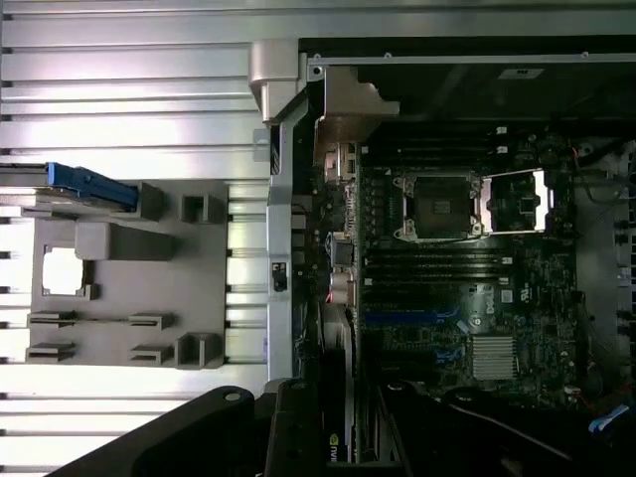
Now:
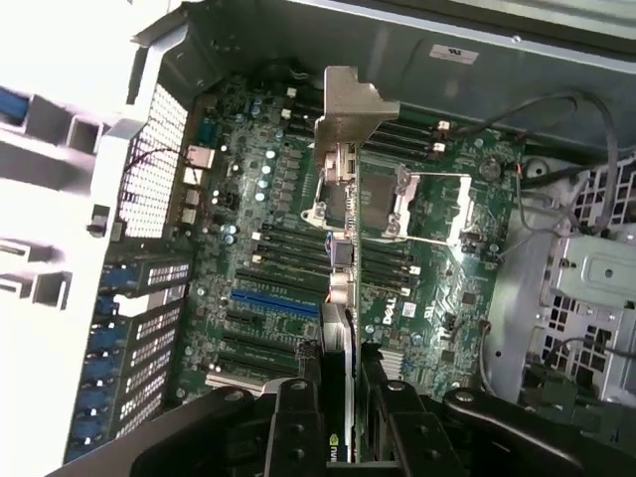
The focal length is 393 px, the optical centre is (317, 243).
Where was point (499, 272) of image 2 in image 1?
[577, 246]
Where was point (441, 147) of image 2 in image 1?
[504, 149]
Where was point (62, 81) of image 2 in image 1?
[150, 164]
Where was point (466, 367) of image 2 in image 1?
[569, 335]
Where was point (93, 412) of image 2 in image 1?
hidden
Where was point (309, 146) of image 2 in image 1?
[386, 173]
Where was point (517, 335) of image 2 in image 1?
[604, 298]
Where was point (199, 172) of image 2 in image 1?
[303, 217]
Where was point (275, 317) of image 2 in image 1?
[391, 330]
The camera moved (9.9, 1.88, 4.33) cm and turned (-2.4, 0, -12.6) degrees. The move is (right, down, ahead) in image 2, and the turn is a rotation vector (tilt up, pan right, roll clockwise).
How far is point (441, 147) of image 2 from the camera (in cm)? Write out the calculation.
In image 1: (504, 149)
Lens distortion: small
Corrected for the turn = (504, 149) rotated by (2.4, 0, 12.6) degrees = (524, 175)
Shift in x = 524 - 441 = 83 px
Pixels from centre = 524 - 317 = 207 px
Depth = (focal length · move right - pixels from centre · move ahead) / shift = (393 · 9.9 - 207 · 4.33) / 83 = (3890.7 - 896.31) / 83 = 2994.39 / 83 = 36.1 cm
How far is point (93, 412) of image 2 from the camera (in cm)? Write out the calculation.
In image 1: hidden, so can't triangulate
Depth by eye ≈ 26.6 cm
